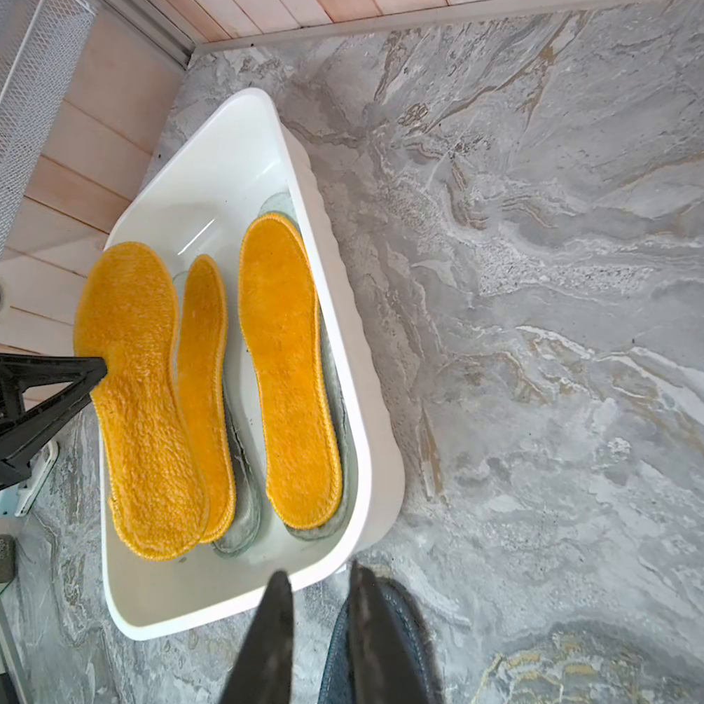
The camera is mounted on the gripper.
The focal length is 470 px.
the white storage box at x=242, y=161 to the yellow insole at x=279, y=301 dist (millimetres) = 145
